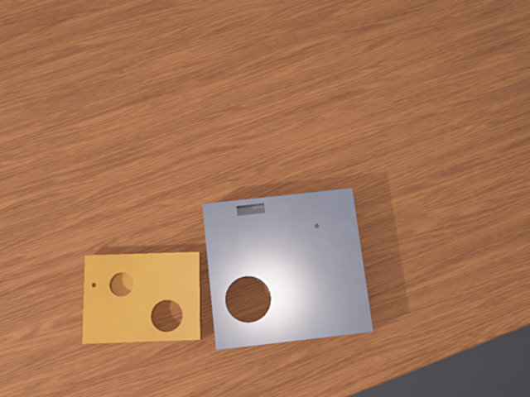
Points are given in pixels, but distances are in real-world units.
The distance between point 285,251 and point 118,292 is 197 millimeters.
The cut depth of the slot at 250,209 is 14 millimeters.
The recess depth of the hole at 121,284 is 12 millimeters.
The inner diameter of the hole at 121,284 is 27 millimeters.
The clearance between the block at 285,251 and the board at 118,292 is 10 millimeters.
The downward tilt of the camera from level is 78 degrees.
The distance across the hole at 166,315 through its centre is 36 millimeters.
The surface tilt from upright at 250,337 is 90 degrees.
